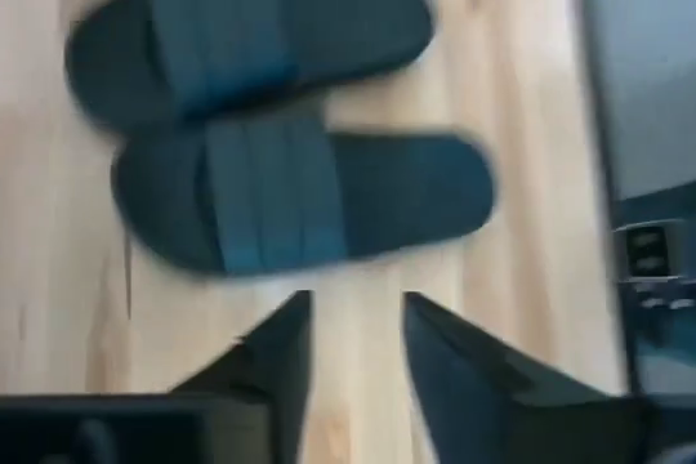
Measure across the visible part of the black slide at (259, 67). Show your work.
Actual span ≈ 21.1 cm
Edge pixels: (67, 67), (398, 67)
Span in pixels = 398 - 67 = 331 px
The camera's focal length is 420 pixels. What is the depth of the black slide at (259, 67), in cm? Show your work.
Distance from the camera = focal length * actual span / span in pixels = 420 * 21.1 / 331 = 26.8 cm
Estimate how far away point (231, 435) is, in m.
0.041
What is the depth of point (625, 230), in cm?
33.4
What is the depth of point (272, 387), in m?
0.060
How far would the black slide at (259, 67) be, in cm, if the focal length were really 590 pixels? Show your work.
Distance from the camera = focal length * actual span / span in pixels = 590 * 21.1 / 331 = 37.6 cm
